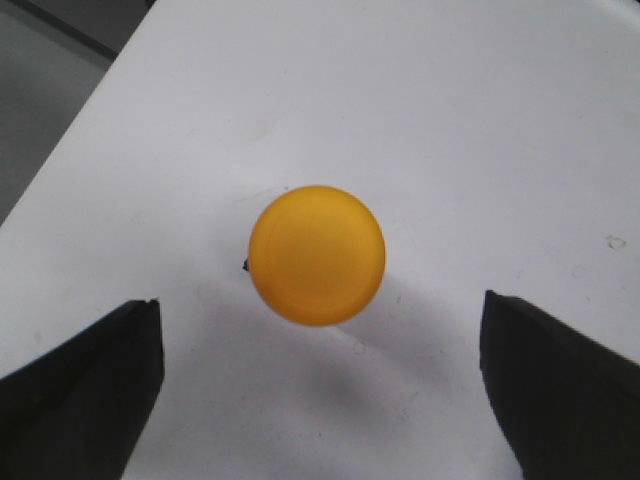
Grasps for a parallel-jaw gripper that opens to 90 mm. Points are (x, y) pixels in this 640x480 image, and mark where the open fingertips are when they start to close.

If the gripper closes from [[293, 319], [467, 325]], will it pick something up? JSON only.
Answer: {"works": false, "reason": "finger_hits_object"}

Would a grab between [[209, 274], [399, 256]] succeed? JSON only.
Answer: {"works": true}

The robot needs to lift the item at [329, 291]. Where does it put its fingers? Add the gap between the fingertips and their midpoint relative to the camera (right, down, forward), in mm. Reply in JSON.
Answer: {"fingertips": [[252, 188], [363, 338]], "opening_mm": 62, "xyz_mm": [-5, 15, 165]}

